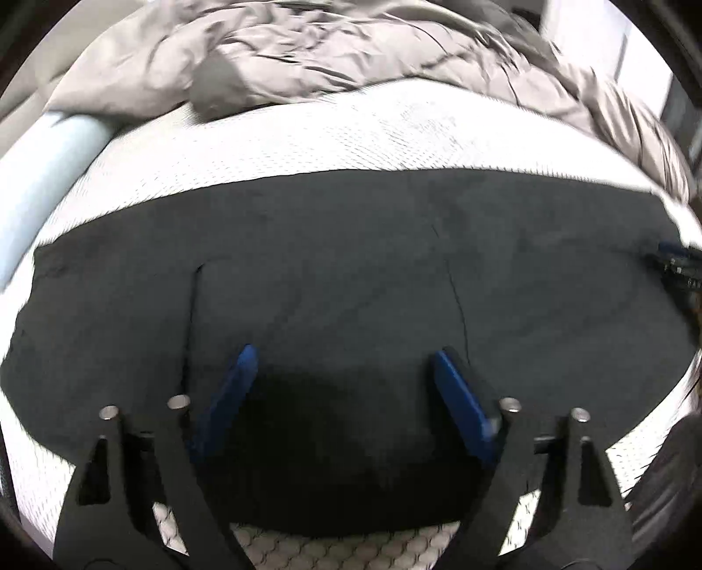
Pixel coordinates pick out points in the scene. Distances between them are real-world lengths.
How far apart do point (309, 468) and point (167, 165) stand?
376 mm

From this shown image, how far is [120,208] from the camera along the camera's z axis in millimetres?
238

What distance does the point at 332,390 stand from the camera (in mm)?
126

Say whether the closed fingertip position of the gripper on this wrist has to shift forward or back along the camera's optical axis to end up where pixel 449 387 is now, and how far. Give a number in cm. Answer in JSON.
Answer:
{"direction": "back", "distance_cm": 2.9}

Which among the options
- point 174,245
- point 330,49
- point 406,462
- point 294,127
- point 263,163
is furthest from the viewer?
point 330,49

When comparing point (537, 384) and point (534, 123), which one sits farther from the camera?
point (534, 123)

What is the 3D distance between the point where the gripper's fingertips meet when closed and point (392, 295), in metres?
0.045

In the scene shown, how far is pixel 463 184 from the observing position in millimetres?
230

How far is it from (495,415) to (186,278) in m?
0.188

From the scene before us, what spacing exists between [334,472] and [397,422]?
0.138ft

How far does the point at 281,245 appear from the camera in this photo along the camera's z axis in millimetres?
177

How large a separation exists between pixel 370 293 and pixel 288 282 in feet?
0.163

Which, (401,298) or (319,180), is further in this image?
(319,180)

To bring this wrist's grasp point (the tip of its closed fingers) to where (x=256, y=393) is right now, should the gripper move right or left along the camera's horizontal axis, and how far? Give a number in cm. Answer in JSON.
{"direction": "left", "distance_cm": 4.4}

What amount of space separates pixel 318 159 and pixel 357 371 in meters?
0.224

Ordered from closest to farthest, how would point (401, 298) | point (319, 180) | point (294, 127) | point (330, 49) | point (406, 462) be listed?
point (406, 462) < point (401, 298) < point (319, 180) < point (294, 127) < point (330, 49)

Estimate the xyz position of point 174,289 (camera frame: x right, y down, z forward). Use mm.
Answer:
(-114, 8, 159)

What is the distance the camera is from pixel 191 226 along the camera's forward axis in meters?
0.190

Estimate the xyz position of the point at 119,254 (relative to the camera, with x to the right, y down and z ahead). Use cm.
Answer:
(-19.9, -2.1, 17.9)

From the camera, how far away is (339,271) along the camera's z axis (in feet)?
0.541

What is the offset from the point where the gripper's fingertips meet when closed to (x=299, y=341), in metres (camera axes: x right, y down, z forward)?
(-0.023, 0.000, 0.011)

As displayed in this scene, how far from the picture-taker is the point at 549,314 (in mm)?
145

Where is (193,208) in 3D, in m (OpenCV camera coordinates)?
(-0.131, -0.060, 0.205)

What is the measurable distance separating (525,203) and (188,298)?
0.297 m

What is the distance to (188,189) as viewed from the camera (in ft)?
0.809

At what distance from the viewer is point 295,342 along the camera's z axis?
14.2 cm

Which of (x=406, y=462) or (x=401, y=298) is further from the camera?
(x=401, y=298)
